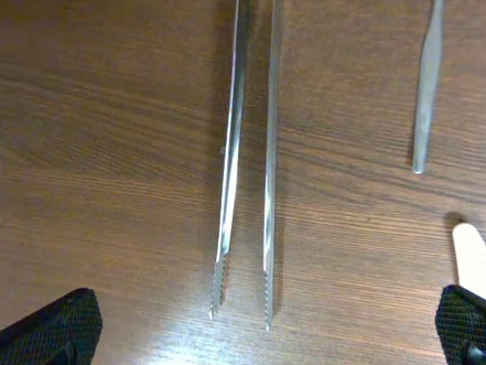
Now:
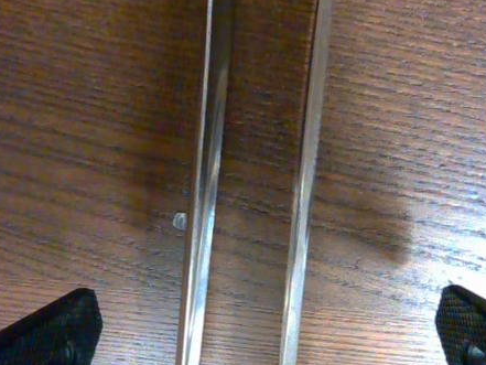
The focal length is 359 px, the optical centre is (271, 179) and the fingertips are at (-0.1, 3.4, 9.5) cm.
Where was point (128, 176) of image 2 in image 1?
[204, 131]
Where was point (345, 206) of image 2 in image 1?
[296, 143]
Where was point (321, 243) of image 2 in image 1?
[286, 162]
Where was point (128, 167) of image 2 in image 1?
[204, 126]
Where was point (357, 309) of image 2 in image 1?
[306, 197]
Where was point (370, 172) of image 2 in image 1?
[305, 127]
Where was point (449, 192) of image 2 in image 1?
[343, 137]
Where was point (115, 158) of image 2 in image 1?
[199, 122]
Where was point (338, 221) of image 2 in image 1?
[293, 150]
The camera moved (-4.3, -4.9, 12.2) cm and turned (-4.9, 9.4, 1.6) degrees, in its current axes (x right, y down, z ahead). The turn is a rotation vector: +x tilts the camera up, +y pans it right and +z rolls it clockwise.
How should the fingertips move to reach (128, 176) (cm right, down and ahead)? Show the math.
In image 1: (204, 131)
Lens distortion: small
Without the rotation = (204, 131) rotated by (4.9, -9.4, -1.6) degrees = (137, 99)
Disparity in y = 99 - 176 = -77 px
Pixels from centre = 99 - 179 = -80 px
Depth = (focal length * move down - pixels from centre * move ahead) / disparity = (359 * (-4.9) - (-80) * 12.2) / (-77) = (-1759.1 - (-976)) / (-77) = -783.1 / (-77) = 10.2 cm
Right of the camera = (x - centre x) * depth / focal length = (128 - 271) * 10.2 / 359 = -4.1 cm
Down from the camera = (y - centre y) * depth / focal length = (176 - 179) * 10.2 / 359 = -0.1 cm
Offset = (right, down, depth) - fingertips = (-4.1, -0.1, 10.2) - (-0.1, 3.4, 9.5) = (-4.0, -3.5, 0.7) cm
If I closed now, would that point be between the fingertips? no
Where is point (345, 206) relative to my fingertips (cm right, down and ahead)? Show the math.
In image 1: (296, 143)
Lens distortion: small
Without the rotation = (296, 143) rotated by (4.9, -9.4, -1.6) degrees = (235, 112)
Disparity in x = 235 - 345 = -110 px
Pixels from centre = 235 - 271 = -36 px
Depth = (focal length * move right - pixels from centre * move ahead) / disparity = (359 * (-4.3) - (-36) * 12.2) / (-110) = (-1543.7 - (-439.2)) / (-110) = -1104.5 / (-110) = 10.0 cm
Right of the camera = (x - centre x) * depth / focal length = (345 - 271) * 10.0 / 359 = 2.1 cm
Down from the camera = (y - centre y) * depth / focal length = (206 - 179) * 10.0 / 359 = 0.8 cm
Offset = (right, down, depth) - fingertips = (2.1, 0.8, 10.0) - (-0.1, 3.4, 9.5) = (2.2, -2.6, 0.5) cm
If I closed now, would that point be between the fingertips? no
